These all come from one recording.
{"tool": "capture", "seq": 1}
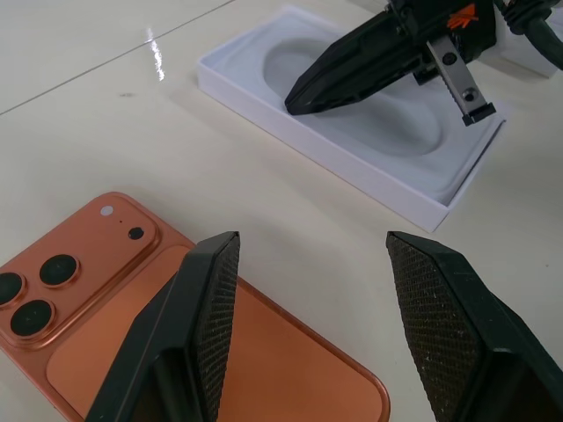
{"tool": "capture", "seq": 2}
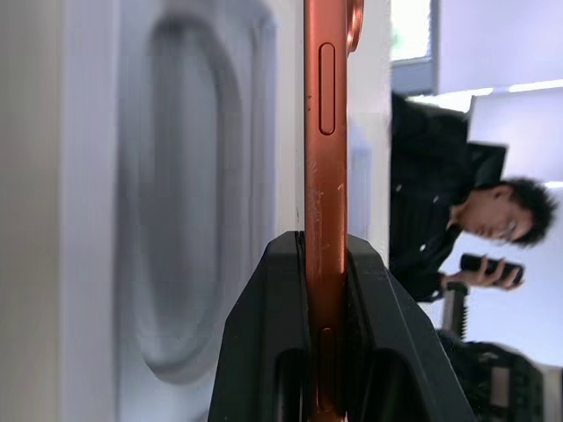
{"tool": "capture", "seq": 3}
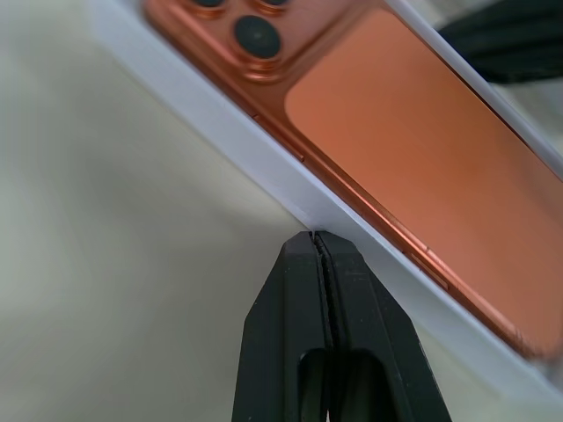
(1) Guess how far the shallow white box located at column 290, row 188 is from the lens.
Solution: about 9.4 centimetres
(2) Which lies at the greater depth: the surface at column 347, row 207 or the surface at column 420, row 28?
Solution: the surface at column 420, row 28
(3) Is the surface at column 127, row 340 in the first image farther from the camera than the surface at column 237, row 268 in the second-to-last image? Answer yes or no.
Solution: no
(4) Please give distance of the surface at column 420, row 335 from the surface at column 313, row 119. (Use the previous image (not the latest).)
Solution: about 4.5 centimetres
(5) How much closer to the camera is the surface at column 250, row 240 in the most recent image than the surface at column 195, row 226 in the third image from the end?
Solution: 6.2 centimetres
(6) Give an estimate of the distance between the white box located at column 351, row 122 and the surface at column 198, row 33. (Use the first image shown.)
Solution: about 13.3 centimetres
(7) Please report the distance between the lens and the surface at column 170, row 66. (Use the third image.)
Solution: about 8.7 centimetres
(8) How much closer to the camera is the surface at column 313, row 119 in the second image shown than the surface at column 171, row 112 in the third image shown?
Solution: 3.1 centimetres
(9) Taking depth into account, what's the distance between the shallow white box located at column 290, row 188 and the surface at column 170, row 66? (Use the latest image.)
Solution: about 4.4 centimetres
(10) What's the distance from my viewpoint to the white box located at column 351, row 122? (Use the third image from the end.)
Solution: about 20.8 centimetres
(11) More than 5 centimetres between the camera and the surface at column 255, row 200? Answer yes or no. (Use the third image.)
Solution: yes
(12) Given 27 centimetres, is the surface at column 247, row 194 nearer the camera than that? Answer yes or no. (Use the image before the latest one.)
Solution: yes
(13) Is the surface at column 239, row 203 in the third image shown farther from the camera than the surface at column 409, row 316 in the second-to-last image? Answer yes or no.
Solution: yes
